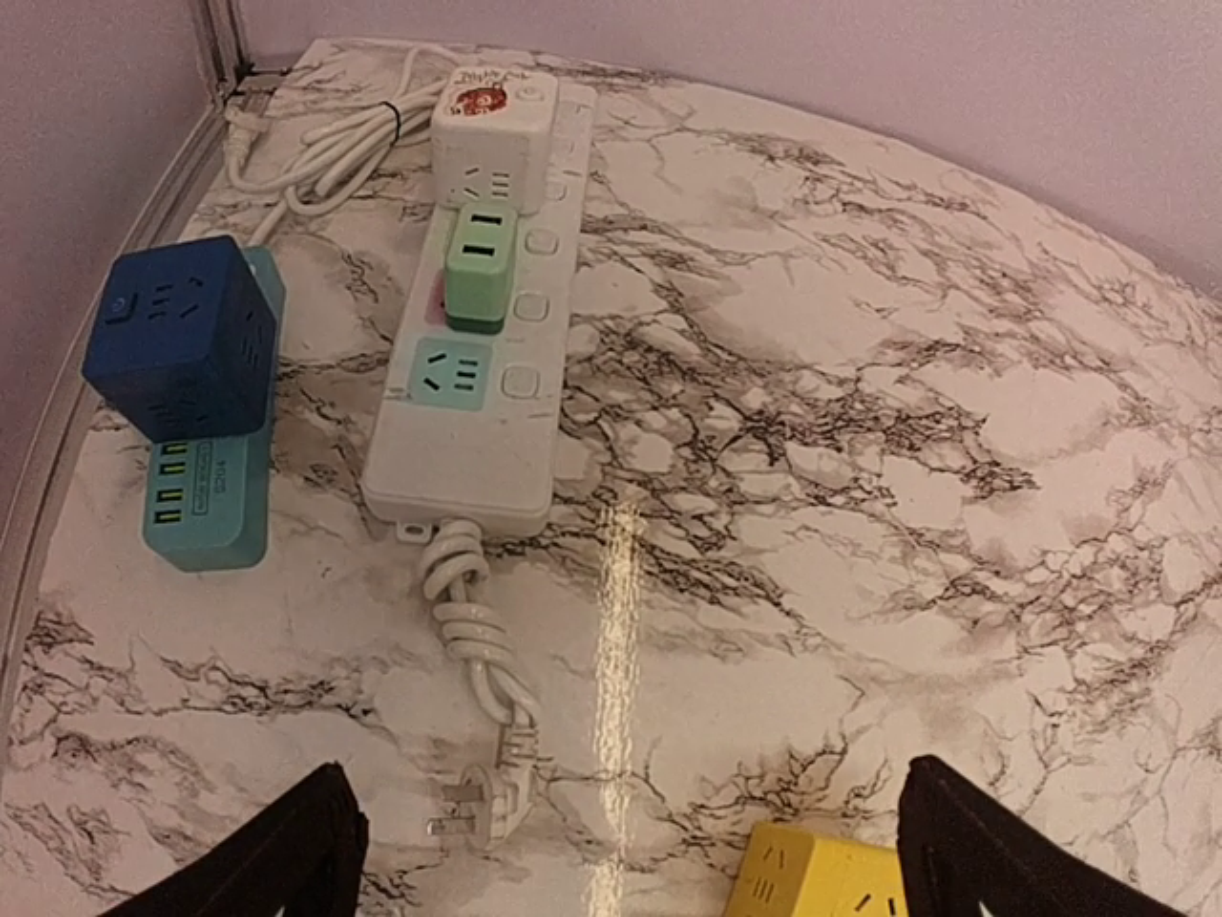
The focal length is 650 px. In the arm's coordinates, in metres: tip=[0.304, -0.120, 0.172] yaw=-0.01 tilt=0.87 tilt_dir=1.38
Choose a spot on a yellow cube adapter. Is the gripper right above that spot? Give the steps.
Yellow cube adapter: pixel (799, 874)
Going straight down, the gripper lands at: (548, 768)
Error right in the image ≈ 0.083 m
Error up in the image ≈ -0.041 m
Image right, in the arm's axes = (cos(yaw), sin(yaw)) = (cos(-0.01), sin(-0.01)) = (1.000, -0.010)
Image up, in the arm's axes = (-sin(yaw), cos(yaw)) = (0.010, 1.000)
Move = error right × image right + error up × image up = 0.083 × (1.000, -0.010) + (-0.041) × (0.010, 1.000) = (0.083, -0.042) m
Target = tip + move = (0.304, -0.120) + (0.083, -0.042) = (0.387, -0.162) m
Length of the move = √(0.083² + (-0.042)²) = 0.093 m
Lined up (within 0.02 m)? 0.093 ≥ 0.02, so no
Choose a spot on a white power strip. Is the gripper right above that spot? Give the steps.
White power strip: pixel (472, 457)
Going straight down, the gripper lands at: (548, 768)
Error right in the image ≈ -0.036 m
Error up in the image ≈ 0.123 m
Image right, in the arm's axes = (cos(yaw), sin(yaw)) = (cos(-0.01), sin(-0.01)) = (1.000, -0.010)
Image up, in the arm's axes = (-sin(yaw), cos(yaw)) = (0.010, 1.000)
Move = error right × image right + error up × image up = -0.036 × (1.000, -0.010) + 0.123 × (0.010, 1.000) = (-0.035, 0.123) m
Target = tip + move = (0.304, -0.120) + (-0.035, 0.123) = (0.269, 0.003) m
Length of the move = √((-0.035)² + 0.123²) = 0.128 m
Lined up (within 0.02 m)? 0.128 ≥ 0.02, so no
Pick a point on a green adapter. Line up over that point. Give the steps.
Green adapter: pixel (482, 243)
Going straight down, the gripper lands at: (548, 768)
Error right in the image ≈ -0.040 m
Error up in the image ≈ 0.197 m
Image right, in the arm's axes = (cos(yaw), sin(yaw)) = (cos(-0.01), sin(-0.01)) = (1.000, -0.010)
Image up, in the arm's axes = (-sin(yaw), cos(yaw)) = (0.010, 1.000)
Move = error right × image right + error up × image up = -0.040 × (1.000, -0.010) + 0.197 × (0.010, 1.000) = (-0.038, 0.197) m
Target = tip + move = (0.304, -0.120) + (-0.038, 0.197) = (0.266, 0.077) m
Length of the move = √((-0.038)² + 0.197²) = 0.201 m
Already lined up (within 0.02 m)? 0.201 ≥ 0.02, so no
